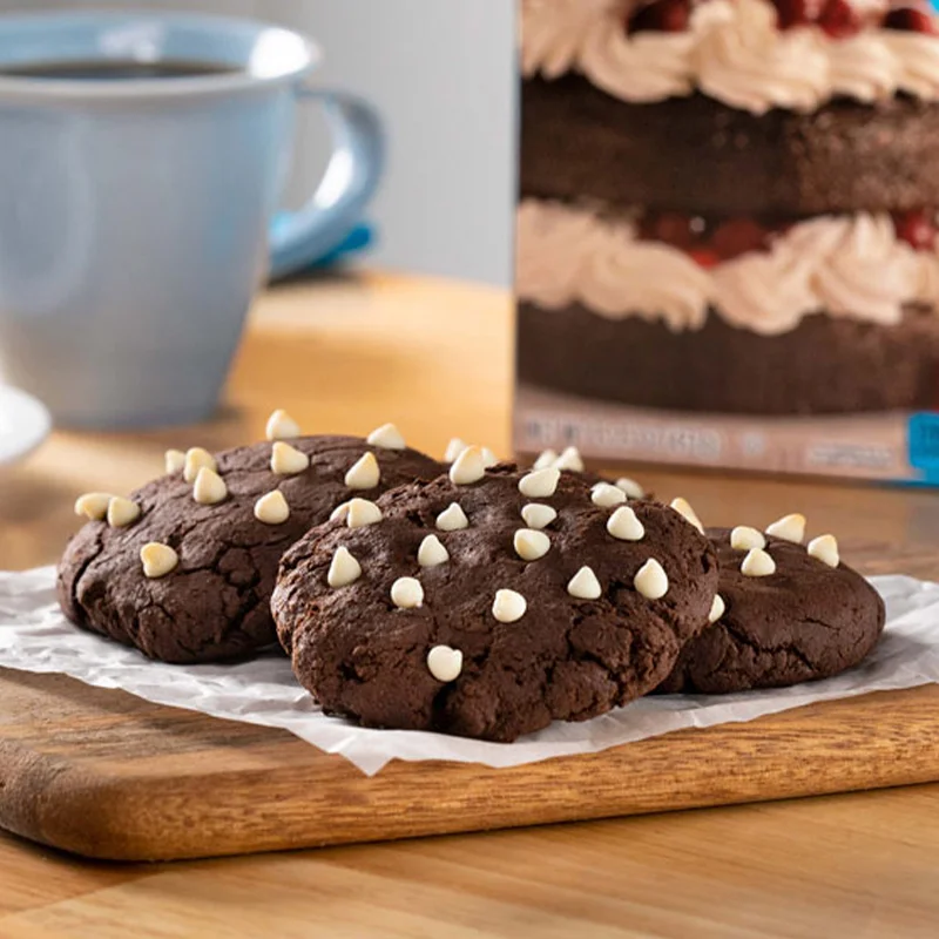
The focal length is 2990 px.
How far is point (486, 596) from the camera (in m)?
0.53
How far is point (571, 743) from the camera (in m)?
0.52
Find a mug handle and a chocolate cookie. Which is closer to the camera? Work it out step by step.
Mug handle: pixel (335, 184), depth ≈ 83.6 cm
Chocolate cookie: pixel (493, 603), depth ≈ 52.5 cm
Depths: 52.5 < 83.6
Closer to the camera: chocolate cookie
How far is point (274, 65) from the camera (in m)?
0.75
